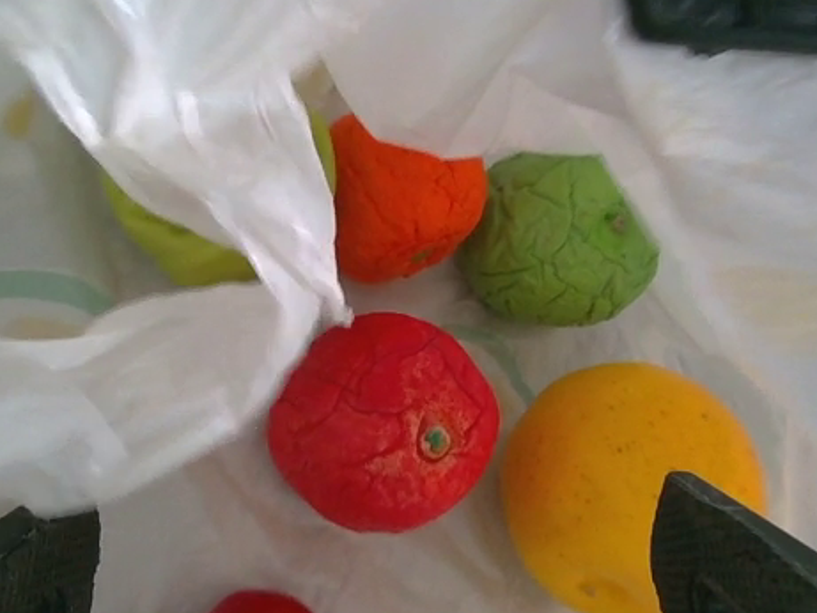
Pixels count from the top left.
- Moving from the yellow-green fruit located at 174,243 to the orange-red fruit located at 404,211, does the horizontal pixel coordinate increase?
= yes
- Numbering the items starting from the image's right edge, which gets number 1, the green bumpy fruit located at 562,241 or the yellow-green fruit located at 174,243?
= the green bumpy fruit
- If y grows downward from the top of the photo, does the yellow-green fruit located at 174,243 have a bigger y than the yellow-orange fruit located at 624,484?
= no
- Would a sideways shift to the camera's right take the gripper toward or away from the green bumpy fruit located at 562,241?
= toward
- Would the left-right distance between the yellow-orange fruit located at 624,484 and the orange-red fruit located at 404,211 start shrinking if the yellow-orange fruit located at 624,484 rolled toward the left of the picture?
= yes
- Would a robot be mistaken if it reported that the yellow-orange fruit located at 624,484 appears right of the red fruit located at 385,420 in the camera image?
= no
